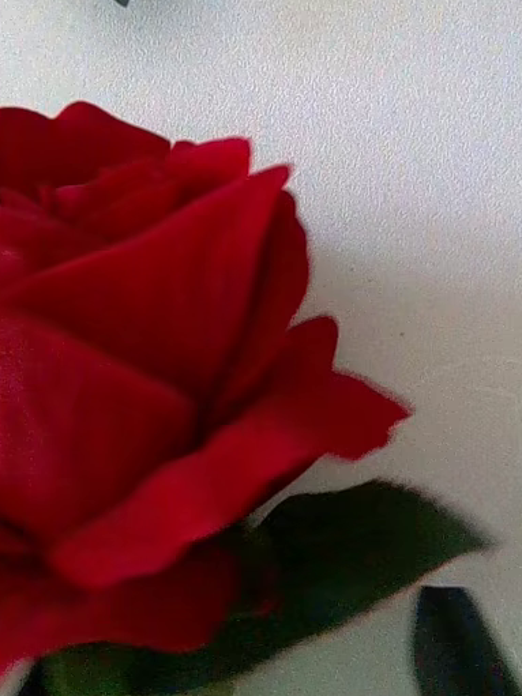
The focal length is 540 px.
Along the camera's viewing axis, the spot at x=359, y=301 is 11 cm out.
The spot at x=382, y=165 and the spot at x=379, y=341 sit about 4 cm from each other.
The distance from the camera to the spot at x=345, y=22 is 11 cm.
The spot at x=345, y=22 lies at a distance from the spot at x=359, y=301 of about 6 cm.
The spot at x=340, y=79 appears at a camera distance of 11 cm.
